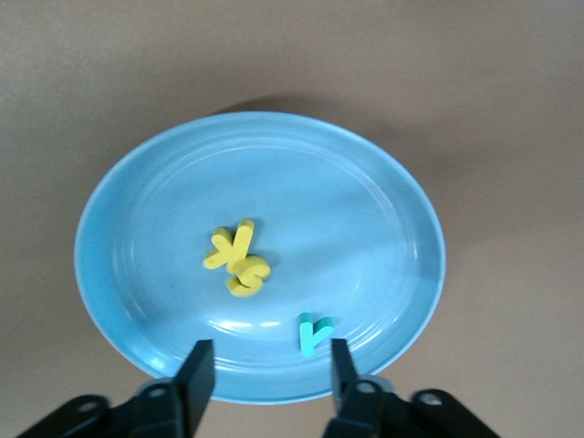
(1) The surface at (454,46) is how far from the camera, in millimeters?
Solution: 159 mm.
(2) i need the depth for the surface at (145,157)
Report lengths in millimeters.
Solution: 159 mm.
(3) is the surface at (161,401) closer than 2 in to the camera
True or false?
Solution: False.
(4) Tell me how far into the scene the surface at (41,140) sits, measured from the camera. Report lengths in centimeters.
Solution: 17.2 cm.
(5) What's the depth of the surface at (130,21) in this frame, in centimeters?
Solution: 14.9 cm.
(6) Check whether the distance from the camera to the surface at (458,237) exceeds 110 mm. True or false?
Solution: True.
